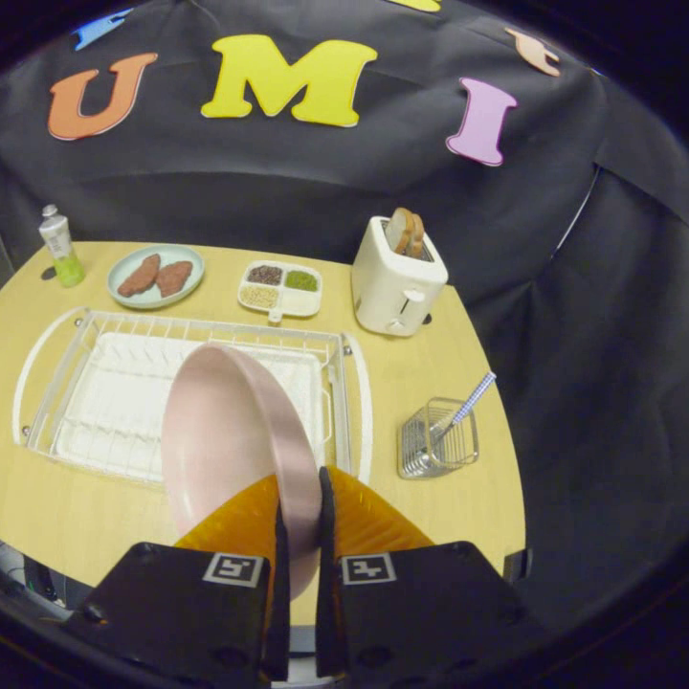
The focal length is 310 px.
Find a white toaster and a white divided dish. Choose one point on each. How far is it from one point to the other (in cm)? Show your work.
White toaster: at (398, 280), depth: about 47.5 cm
White divided dish: at (296, 302), depth: about 59.4 cm
Gap in the image plane: about 17.2 cm
Depth gap = 59.4 - 47.5 = 11.9 cm
Distance = sqrt(gap in the image plane^2 + depth gap^2) = sqrt(17.2^2 + 11.9^2) = 20.9 cm
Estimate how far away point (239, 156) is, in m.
0.55
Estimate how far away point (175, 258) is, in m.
0.63
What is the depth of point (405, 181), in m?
0.61
